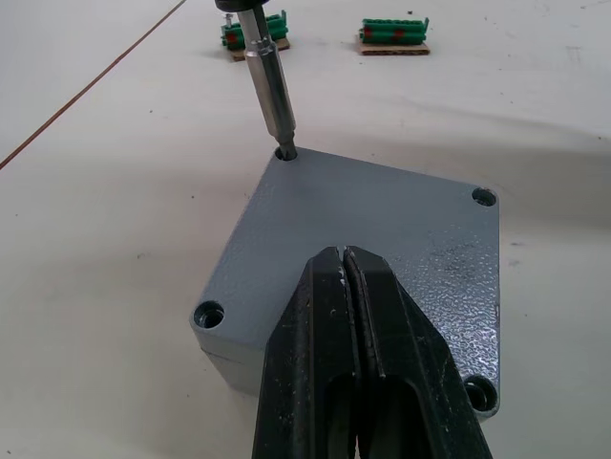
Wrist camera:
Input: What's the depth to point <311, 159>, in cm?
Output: 12.8
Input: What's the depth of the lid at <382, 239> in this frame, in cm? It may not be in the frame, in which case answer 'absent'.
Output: 10.9
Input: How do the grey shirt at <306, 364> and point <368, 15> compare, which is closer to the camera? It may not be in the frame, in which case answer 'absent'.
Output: absent
